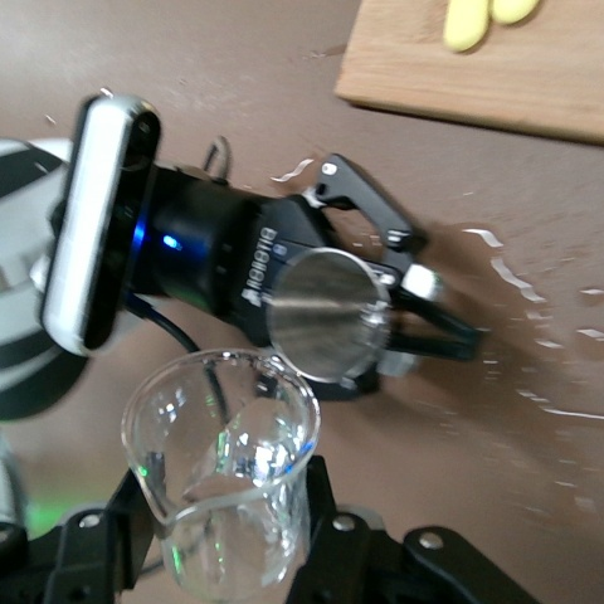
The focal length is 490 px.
Query: I'd like to know the width of the small metal cone-shaped cup located at (330, 302). No need to be exact. Don't use digits.
Result: Five centimetres.
Query: Depth to the small metal cone-shaped cup located at (330, 302), please. No need to be exact. Don't use digits.
Result: Nineteen centimetres.
